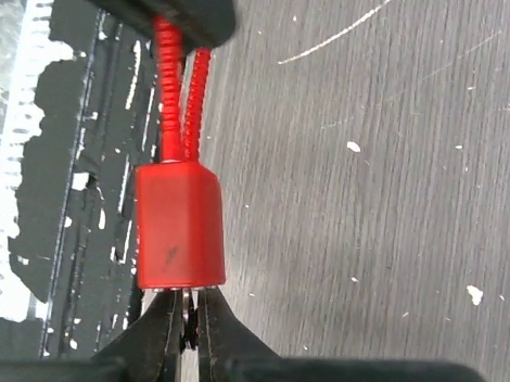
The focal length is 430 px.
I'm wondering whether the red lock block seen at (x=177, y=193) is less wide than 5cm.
Yes
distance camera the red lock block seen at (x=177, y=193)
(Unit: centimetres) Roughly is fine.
10cm
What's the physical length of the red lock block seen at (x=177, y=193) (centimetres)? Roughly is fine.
3cm
